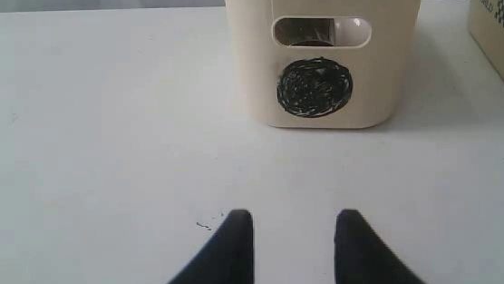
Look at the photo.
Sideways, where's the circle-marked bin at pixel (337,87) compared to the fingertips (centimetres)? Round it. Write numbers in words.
Right four centimetres

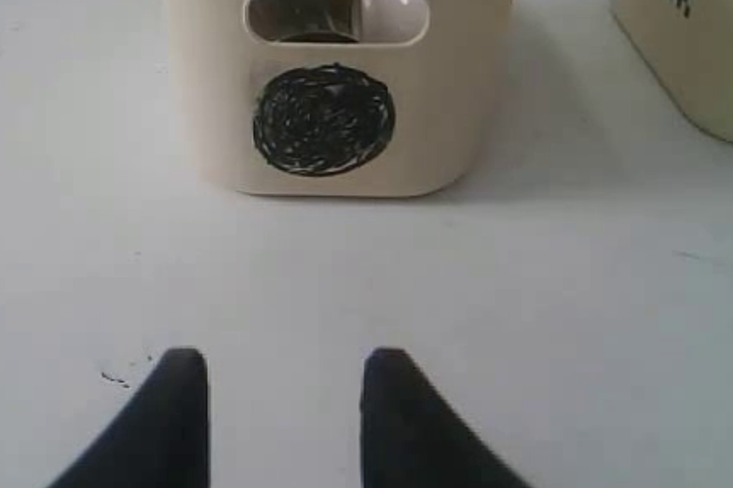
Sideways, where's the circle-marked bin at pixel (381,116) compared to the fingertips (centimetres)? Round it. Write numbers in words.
Right five centimetres

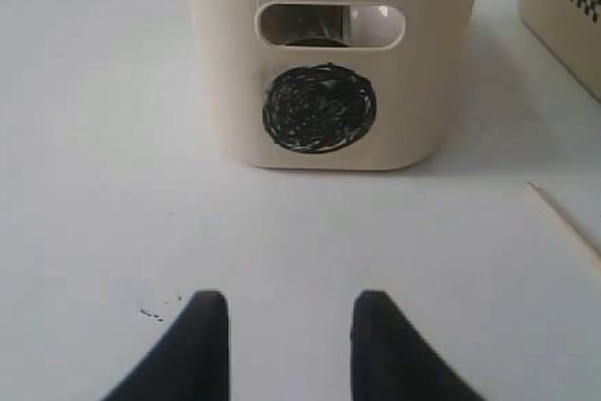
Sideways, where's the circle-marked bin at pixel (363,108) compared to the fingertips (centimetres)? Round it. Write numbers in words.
Right five centimetres

